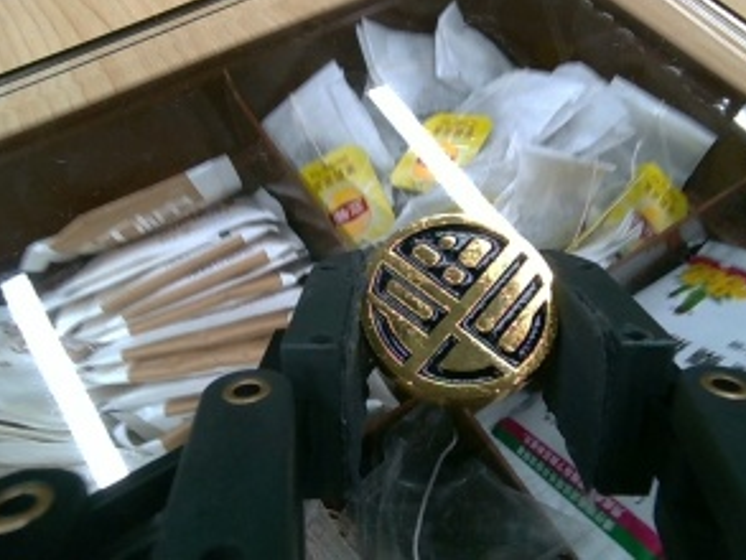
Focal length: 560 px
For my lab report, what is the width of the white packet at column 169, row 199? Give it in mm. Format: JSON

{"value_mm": 12}

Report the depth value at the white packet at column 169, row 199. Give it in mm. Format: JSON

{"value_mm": 165}

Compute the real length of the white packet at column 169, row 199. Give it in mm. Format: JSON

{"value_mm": 64}

